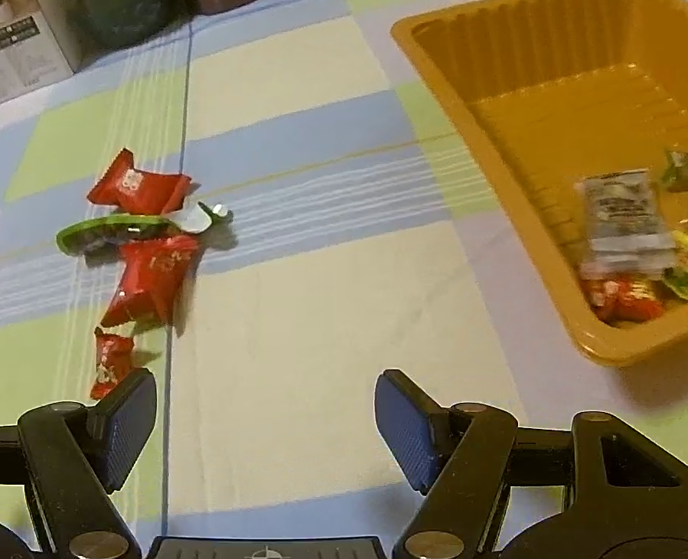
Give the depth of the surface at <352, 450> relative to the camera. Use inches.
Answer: Estimated at 10.0 inches.
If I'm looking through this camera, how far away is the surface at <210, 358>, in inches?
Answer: Roughly 11.9 inches.
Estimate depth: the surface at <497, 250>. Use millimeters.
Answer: I'd say 307 millimeters.
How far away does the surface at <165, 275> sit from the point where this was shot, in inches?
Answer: Somewhere near 12.7 inches.
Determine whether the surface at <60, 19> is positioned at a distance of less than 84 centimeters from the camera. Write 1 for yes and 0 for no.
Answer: 1
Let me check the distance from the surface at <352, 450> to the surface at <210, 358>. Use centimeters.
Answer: Best guess: 9.7 centimeters.
